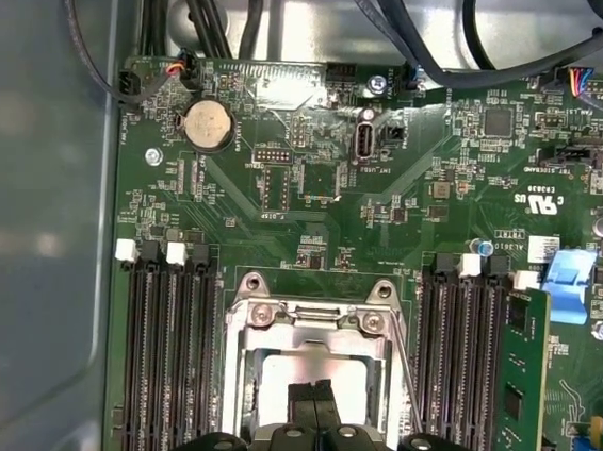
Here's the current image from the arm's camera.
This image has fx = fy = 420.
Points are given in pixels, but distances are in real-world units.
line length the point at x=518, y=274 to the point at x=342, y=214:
7.1 centimeters
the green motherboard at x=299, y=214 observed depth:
18.1 centimeters
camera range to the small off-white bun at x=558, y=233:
not in view
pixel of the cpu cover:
x=239, y=378
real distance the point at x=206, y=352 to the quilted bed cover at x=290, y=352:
no quilted bed cover visible
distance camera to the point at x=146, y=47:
19.4 centimeters
